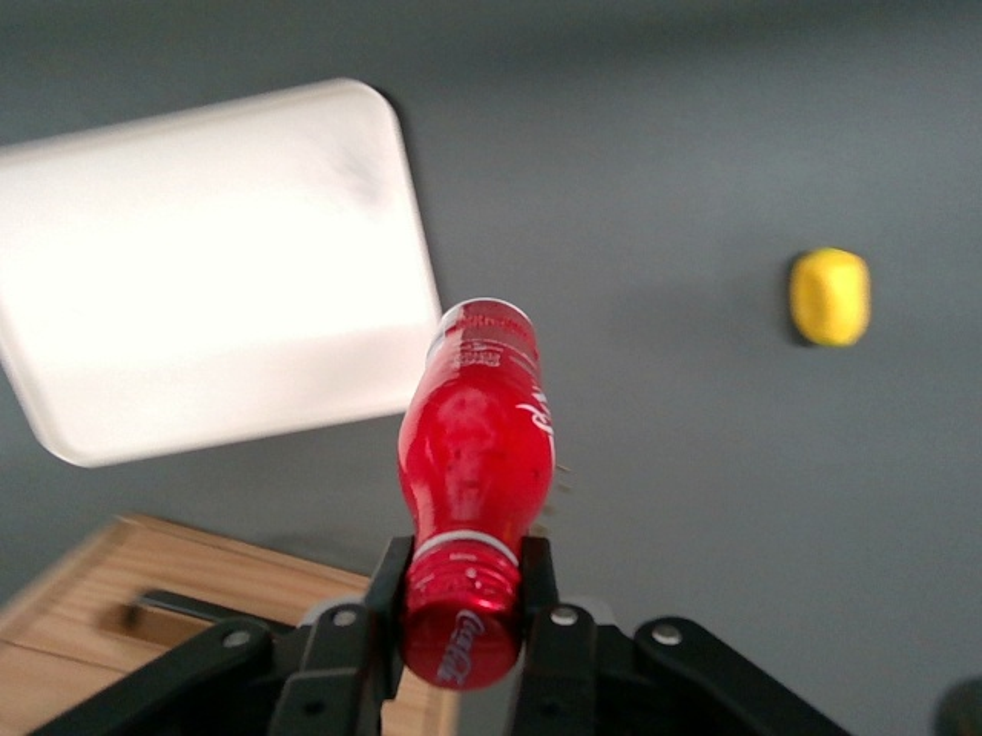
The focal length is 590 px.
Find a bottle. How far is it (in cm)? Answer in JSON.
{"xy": [476, 433], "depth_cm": 16.7}
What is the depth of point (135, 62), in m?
0.444
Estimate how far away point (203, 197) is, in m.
0.474
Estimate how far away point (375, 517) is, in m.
0.566
